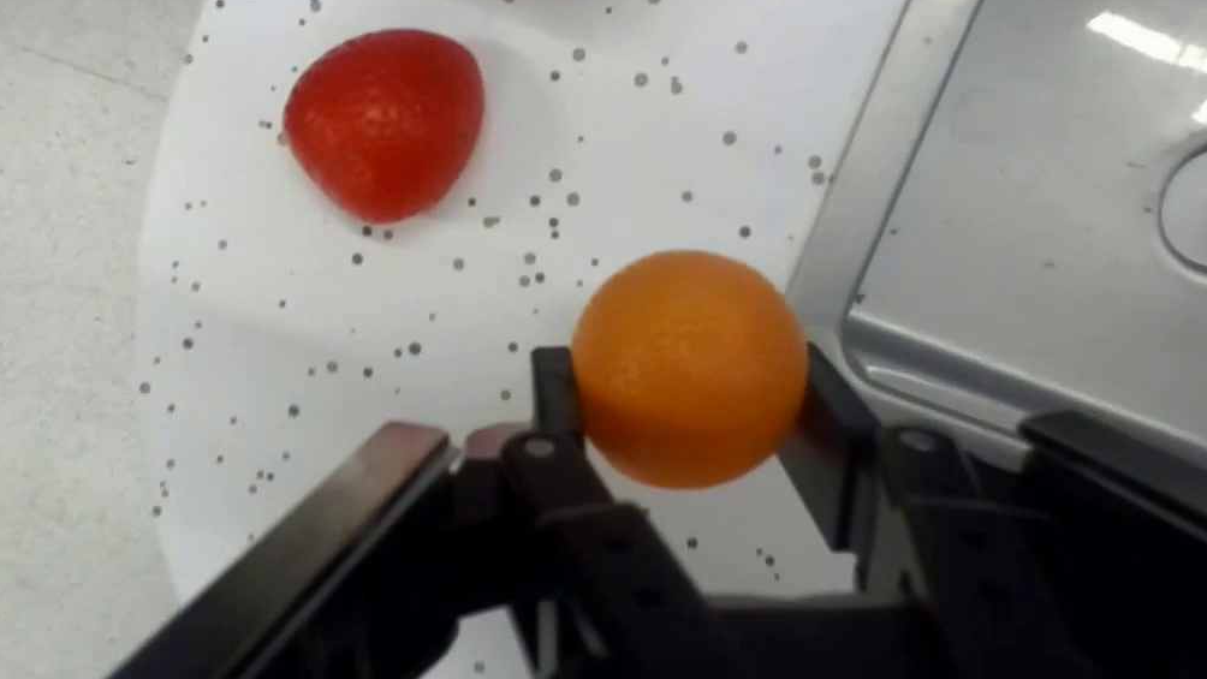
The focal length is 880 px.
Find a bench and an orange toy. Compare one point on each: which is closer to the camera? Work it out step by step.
Bench: pixel (632, 149), depth ≈ 21.6 cm
Orange toy: pixel (689, 367), depth ≈ 14.7 cm
Depths: 14.7 < 21.6
Closer to the camera: orange toy
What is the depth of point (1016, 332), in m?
0.274
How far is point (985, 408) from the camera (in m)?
0.260
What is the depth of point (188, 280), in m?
0.234
